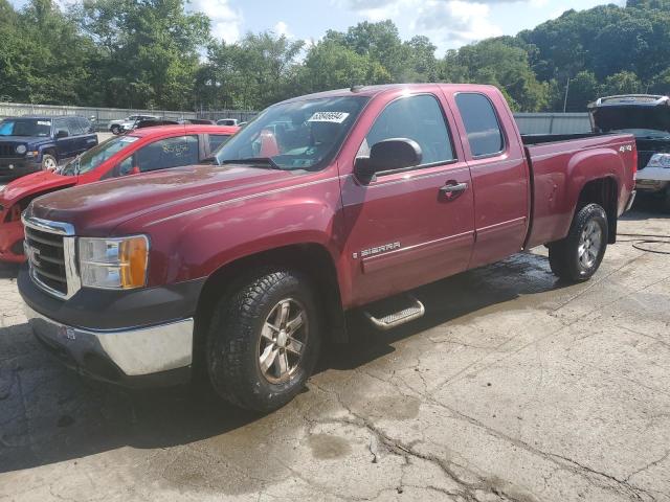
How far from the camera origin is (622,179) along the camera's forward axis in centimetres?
601

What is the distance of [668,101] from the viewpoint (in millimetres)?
10156

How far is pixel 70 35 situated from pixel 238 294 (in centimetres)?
7706

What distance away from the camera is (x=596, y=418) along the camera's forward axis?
129 inches

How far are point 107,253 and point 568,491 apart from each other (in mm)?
2512

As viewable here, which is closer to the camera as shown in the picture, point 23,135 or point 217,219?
point 217,219

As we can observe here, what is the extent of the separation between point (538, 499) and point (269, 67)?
77.7 meters

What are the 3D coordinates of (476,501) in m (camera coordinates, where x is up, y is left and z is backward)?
(-1.15, -0.65, -2.59)

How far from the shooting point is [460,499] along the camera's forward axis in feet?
8.54

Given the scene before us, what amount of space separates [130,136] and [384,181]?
177 inches

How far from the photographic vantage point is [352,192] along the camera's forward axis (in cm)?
355

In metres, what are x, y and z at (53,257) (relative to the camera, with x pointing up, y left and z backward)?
(-0.04, 1.56, -3.12)

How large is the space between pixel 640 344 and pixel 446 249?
67.2 inches

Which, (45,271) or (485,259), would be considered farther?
(485,259)

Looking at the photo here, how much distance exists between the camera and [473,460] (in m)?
2.90

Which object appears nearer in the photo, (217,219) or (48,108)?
(217,219)

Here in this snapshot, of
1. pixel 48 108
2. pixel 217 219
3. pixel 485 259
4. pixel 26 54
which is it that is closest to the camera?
pixel 217 219

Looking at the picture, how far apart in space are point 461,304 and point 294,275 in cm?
247

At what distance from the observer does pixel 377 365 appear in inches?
160

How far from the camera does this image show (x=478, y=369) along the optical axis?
3938mm

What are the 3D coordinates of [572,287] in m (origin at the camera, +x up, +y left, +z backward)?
(-0.37, -2.45, -5.82)

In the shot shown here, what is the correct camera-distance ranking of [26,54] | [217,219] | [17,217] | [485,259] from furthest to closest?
1. [26,54]
2. [17,217]
3. [485,259]
4. [217,219]

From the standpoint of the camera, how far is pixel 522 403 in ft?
11.4
